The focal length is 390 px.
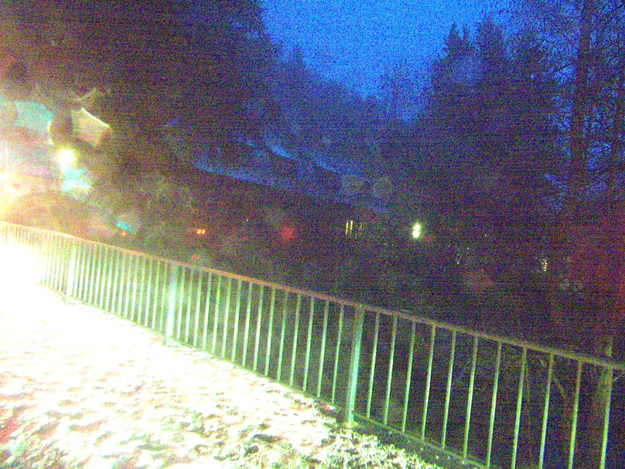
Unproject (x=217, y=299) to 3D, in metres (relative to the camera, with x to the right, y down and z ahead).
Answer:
(-3.21, 2.14, 13.35)

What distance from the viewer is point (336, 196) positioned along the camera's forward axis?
16254 mm

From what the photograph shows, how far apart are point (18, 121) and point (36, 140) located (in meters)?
0.76

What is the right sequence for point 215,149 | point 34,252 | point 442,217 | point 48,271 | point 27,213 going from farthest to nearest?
point 442,217
point 215,149
point 27,213
point 34,252
point 48,271

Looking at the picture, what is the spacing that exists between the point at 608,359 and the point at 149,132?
13657mm

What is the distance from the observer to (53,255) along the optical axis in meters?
6.32

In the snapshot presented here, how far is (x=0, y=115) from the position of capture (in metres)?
11.2

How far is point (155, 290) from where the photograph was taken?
1132 centimetres

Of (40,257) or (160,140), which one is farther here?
(160,140)

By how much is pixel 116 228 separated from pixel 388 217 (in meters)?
18.9

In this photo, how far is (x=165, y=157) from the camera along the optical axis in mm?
10640

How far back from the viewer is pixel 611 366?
26.3 feet

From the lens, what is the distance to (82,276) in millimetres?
5620

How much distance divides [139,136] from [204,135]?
1831mm

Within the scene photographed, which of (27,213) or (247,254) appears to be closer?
(247,254)

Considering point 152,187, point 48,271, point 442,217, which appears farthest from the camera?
point 442,217

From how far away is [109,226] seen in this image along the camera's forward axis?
37.0ft

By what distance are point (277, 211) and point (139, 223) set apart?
466 centimetres

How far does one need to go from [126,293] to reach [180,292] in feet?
4.73

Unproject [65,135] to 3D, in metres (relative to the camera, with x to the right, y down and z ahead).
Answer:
(-10.46, -4.04, 17.23)

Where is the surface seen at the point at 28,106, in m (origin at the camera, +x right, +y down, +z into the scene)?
(-9.64, -4.18, 13.95)

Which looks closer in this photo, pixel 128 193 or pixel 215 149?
pixel 128 193

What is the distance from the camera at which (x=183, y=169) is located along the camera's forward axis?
10.7 metres
